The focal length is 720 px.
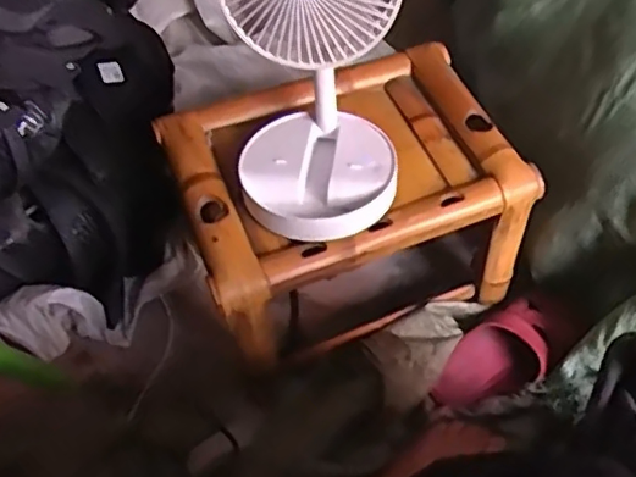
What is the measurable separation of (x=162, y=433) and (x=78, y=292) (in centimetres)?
19.3

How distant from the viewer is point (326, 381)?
84.0 cm

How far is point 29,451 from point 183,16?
0.867m

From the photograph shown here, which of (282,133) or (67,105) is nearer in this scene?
(282,133)

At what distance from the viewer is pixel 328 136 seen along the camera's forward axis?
2.609 ft

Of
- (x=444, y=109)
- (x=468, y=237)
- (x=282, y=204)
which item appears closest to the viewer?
(x=282, y=204)

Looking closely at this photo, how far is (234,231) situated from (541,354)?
404 mm

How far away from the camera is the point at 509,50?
3.093 ft

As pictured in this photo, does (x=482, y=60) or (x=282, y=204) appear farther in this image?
(x=482, y=60)

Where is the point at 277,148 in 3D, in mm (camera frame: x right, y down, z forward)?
(-43, -97, 771)

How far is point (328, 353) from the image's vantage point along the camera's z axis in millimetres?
866

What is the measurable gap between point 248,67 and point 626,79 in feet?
2.182

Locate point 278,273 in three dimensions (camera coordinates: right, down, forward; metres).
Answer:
(-0.038, 0.034, 0.703)

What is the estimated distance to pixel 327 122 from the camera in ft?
2.585

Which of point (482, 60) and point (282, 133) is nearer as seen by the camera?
point (282, 133)

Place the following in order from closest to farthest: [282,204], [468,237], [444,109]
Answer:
[282,204]
[444,109]
[468,237]

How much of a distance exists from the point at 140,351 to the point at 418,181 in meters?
0.417

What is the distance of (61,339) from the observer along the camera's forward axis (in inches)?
35.81

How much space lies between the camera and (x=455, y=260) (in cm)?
100.5

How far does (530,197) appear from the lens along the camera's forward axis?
0.765 meters

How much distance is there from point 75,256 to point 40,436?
0.217 meters

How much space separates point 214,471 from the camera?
2.596 feet

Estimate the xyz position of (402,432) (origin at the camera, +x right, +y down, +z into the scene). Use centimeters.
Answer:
(9.6, 22.0, 81.7)
